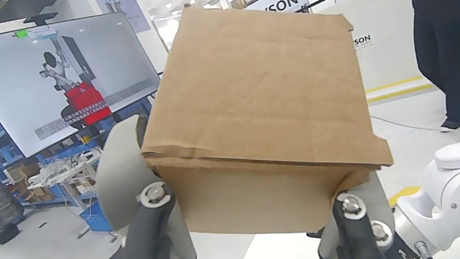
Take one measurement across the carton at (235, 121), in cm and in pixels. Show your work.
Actual size: about 7.6 cm
Opposite edges: (150, 119), (371, 125)
Size in pixels = sqrt((371 - 150)^2 + (125 - 119)^2) = 221 px
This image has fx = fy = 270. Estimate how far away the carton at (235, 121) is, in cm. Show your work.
Depth = focal length * actual size / size in pixels = 270 * 7.6 / 221 = 9.3 cm
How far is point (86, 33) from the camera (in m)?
2.150
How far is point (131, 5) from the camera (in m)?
3.237
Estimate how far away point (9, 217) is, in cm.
422.5
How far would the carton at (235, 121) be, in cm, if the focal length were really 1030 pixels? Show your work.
Depth = focal length * actual size / size in pixels = 1030 * 7.6 / 221 = 35.4 cm
